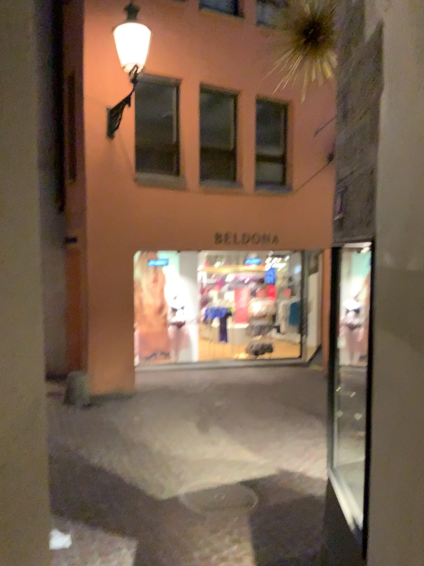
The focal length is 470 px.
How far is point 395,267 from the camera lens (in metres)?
1.82

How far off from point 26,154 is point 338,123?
66.7 inches

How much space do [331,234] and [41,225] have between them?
1.64 metres

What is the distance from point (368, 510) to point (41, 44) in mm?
2209

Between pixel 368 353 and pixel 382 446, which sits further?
pixel 368 353

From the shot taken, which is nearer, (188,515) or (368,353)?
(368,353)

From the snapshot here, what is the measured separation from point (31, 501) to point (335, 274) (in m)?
2.03

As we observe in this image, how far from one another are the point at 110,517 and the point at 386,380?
2798 mm

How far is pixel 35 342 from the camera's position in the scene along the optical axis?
65.2 inches

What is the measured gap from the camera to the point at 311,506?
403cm

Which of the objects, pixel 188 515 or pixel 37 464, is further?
pixel 188 515

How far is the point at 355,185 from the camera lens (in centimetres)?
245

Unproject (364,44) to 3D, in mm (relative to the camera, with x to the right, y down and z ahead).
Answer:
(699, -1059, 2148)

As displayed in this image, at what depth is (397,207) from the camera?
179 centimetres

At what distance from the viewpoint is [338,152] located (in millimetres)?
2611

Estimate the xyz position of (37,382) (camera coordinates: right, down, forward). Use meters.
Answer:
(-0.62, 0.38, 1.69)

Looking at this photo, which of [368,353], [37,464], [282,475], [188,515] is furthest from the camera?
[282,475]

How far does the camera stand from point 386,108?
5.72 feet

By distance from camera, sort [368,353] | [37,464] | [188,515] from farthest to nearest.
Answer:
[188,515] → [368,353] → [37,464]

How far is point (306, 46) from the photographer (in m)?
3.90

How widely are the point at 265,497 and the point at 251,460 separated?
0.76 metres

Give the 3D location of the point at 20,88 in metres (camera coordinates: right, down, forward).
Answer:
(-0.63, -0.62, 1.56)

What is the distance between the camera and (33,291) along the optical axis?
1.63 meters
